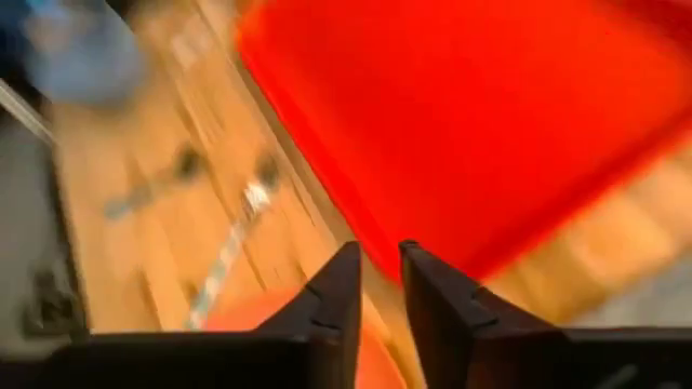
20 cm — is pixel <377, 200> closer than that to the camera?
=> No.
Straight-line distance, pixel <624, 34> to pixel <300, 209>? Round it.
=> 34 cm.
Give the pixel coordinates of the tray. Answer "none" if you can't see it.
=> <475, 119>
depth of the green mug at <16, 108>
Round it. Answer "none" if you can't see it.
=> none
